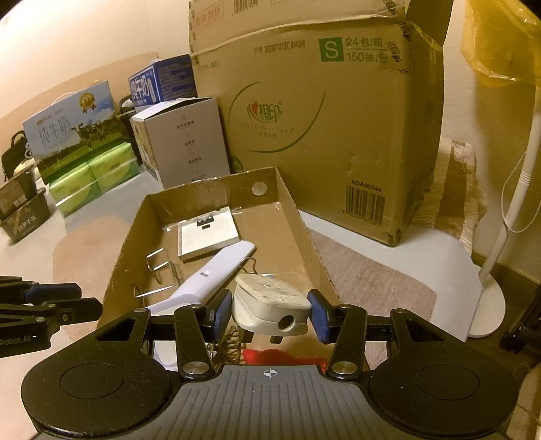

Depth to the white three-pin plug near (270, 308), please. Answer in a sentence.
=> From where the picture was taken, the white three-pin plug near (270, 308) is about 0.117 meters away.
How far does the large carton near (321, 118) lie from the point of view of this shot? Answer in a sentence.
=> Measured from the camera, the large carton near (321, 118) is 0.278 meters away.
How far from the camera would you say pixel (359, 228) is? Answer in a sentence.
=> In camera coordinates, pixel (359, 228) has a depth of 0.332 meters.
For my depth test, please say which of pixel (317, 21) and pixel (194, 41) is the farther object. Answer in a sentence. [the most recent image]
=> Of pixel (317, 21) and pixel (194, 41), the more distant from the viewpoint is pixel (194, 41).
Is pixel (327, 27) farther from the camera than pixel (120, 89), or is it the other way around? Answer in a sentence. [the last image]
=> Of pixel (327, 27) and pixel (120, 89), the one with the larger depth is pixel (120, 89).
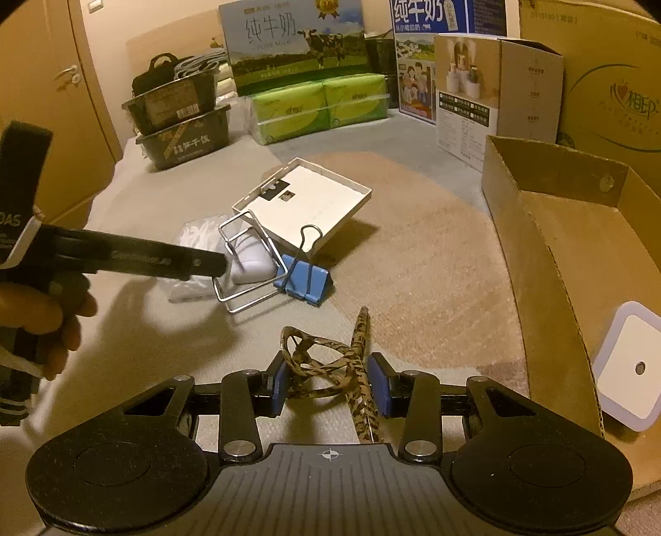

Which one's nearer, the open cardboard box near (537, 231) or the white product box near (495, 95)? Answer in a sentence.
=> Of the white product box near (495, 95) and the open cardboard box near (537, 231), the one nearer the lens is the open cardboard box.
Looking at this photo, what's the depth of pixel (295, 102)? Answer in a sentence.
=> Pixel (295, 102) sits 0.470 meters from the camera.
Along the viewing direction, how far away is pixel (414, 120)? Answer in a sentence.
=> The depth of pixel (414, 120) is 0.527 meters.
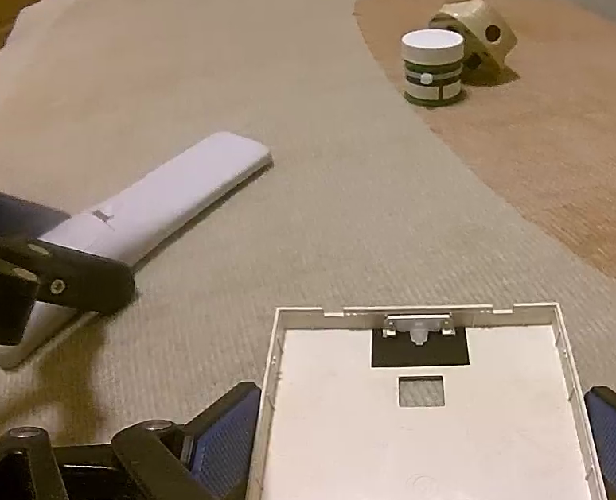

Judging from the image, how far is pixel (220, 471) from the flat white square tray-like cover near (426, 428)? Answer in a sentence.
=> The 3D distance between pixel (220, 471) and the flat white square tray-like cover near (426, 428) comes to 0.054 meters.
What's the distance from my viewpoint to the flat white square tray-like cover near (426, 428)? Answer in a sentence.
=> Seen from the camera, the flat white square tray-like cover near (426, 428) lies at a depth of 0.136 meters.
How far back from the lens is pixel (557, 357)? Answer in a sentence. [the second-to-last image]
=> The camera is separated from pixel (557, 357) by 0.121 meters.
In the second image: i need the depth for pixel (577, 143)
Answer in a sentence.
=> Measured from the camera, pixel (577, 143) is 0.289 meters away.
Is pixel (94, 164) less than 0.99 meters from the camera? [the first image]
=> yes
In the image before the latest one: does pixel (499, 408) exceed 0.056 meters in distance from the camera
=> yes
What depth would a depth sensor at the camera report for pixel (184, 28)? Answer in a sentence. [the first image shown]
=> The range from the camera to pixel (184, 28) is 1.134 meters.
